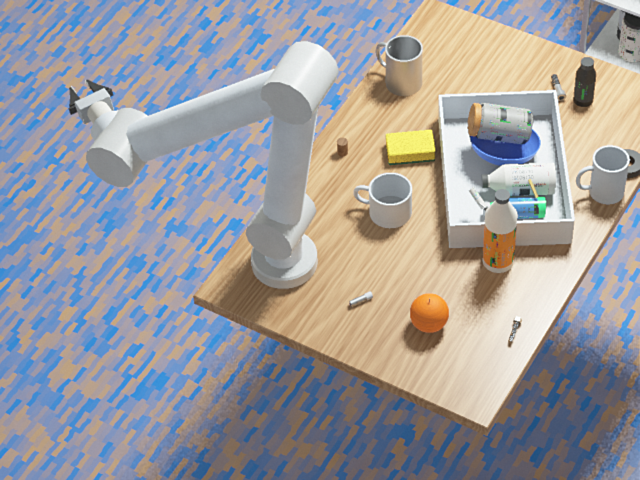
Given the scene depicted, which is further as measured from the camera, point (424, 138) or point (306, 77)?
point (424, 138)

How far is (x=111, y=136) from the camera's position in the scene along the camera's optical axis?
3.394 metres

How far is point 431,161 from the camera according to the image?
3.903m

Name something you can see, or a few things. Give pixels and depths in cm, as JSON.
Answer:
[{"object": "mug", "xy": [388, 199], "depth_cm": 383.4}, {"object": "sponge", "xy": [410, 147], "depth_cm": 388.8}]

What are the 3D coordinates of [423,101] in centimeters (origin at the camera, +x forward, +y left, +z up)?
(402.4, -23.6, 31.5)

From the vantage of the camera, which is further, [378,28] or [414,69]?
[378,28]

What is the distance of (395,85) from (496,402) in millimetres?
872

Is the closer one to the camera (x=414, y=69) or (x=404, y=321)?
(x=404, y=321)

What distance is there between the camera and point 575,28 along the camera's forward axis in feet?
17.377

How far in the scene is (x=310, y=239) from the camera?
373.3 cm

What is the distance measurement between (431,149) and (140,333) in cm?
112.4

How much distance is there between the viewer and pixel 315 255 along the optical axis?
145.79 inches

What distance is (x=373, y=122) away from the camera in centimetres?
398.8

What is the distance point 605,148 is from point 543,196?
16.9 cm

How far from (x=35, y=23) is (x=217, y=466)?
67.68 inches

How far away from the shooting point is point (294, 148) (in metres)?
3.371

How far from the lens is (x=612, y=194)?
3.783 meters

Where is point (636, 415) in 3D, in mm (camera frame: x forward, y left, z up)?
(4406, -789, -437)
